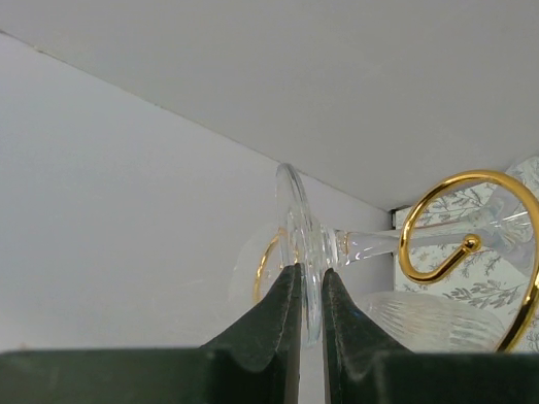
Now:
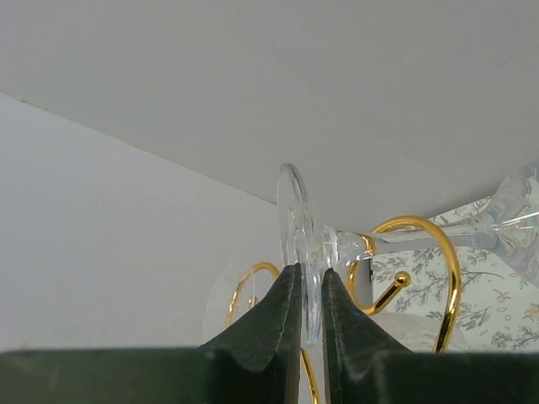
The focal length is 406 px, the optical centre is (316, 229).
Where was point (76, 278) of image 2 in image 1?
[96, 239]
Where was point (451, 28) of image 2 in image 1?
out of view
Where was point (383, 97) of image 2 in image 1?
[423, 55]
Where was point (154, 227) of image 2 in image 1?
[174, 190]
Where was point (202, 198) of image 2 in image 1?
[224, 162]
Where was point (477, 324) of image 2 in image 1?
[506, 302]
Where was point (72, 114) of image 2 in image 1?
[91, 68]
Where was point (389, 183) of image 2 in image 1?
[419, 152]
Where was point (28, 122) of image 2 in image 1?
[45, 74]
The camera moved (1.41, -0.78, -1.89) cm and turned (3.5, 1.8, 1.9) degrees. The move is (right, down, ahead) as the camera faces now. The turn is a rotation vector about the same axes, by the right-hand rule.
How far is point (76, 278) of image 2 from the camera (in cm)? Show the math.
Same point in image 1: (96, 239)
Lens distortion: small
With the camera's turn undone = (96, 239) rotated by (-3.5, -1.8, -1.9) degrees = (79, 272)
Shift in y = 272 - 278 = -6 px, too small to triangulate
Depth by eye ≈ 38.0 cm
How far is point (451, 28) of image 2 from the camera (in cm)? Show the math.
Same point in image 1: out of view, so can't triangulate
Depth by eye ≈ 31.8 cm
